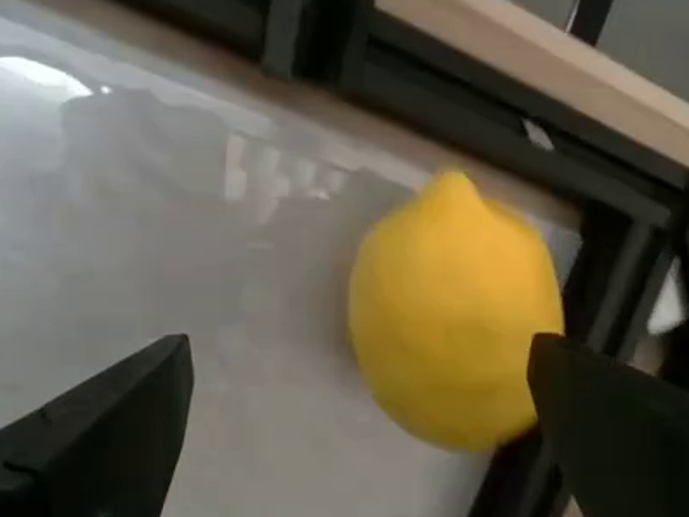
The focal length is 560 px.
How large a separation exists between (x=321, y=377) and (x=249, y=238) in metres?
0.047

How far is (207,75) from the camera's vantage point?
0.142 m

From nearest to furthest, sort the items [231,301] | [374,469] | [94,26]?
[94,26] < [231,301] < [374,469]

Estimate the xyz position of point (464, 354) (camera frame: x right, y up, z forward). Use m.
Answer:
(0.027, -0.022, 0.131)

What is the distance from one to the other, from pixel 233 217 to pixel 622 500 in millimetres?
108

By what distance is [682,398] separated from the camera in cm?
8.0

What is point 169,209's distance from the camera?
0.476ft

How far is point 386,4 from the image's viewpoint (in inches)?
5.49

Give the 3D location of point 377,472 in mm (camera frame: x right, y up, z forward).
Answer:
(10, -68, 178)

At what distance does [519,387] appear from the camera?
13.3 centimetres

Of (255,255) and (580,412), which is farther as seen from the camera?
(255,255)

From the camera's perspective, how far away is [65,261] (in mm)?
139

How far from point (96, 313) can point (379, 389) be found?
0.249ft

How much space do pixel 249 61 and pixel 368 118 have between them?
3.6 centimetres

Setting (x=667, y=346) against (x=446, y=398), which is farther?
(x=667, y=346)

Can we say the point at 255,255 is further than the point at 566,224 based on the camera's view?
No

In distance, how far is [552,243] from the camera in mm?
184

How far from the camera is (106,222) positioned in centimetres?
14.1

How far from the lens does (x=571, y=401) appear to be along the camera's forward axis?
93 mm

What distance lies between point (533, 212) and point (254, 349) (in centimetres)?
9.6

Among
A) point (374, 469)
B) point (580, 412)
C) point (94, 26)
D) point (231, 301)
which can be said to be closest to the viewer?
point (580, 412)

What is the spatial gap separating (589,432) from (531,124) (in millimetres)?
97

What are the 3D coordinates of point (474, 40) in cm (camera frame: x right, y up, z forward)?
(3.4, 5.7, 14.9)
